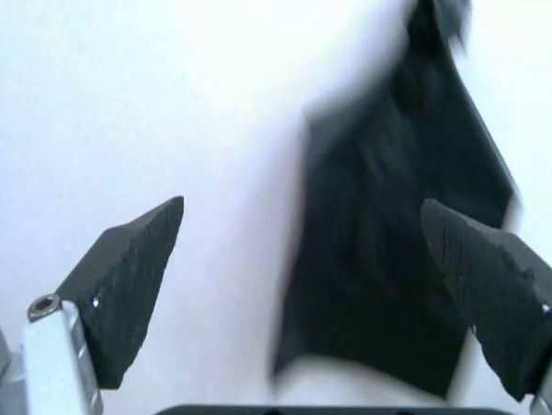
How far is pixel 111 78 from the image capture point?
13.47 inches

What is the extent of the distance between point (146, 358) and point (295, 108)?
33.7 centimetres

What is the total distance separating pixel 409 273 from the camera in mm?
394

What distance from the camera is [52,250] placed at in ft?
1.241

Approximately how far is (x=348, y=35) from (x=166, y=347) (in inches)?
15.65

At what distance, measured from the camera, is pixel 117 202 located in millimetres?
374

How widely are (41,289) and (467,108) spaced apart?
1.878 feet

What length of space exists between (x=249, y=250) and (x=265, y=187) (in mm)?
69

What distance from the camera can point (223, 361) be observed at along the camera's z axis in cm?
44.3

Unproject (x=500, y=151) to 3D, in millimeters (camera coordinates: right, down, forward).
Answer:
(314, -59, 412)

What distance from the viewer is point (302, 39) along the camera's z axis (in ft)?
1.166

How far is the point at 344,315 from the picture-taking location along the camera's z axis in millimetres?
396

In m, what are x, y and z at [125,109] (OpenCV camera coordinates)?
(-0.177, -0.087, 0.351)

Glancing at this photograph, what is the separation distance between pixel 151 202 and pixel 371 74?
0.302 meters

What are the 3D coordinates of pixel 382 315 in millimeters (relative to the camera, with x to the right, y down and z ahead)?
(145, 111, 405)

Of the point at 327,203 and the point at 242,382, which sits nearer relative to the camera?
the point at 327,203

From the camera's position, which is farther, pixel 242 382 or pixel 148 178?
pixel 242 382

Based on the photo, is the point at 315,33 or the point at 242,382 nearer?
the point at 315,33

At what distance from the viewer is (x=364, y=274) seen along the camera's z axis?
1.258 feet

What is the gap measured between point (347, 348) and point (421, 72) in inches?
11.17

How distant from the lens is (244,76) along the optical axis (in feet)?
1.173
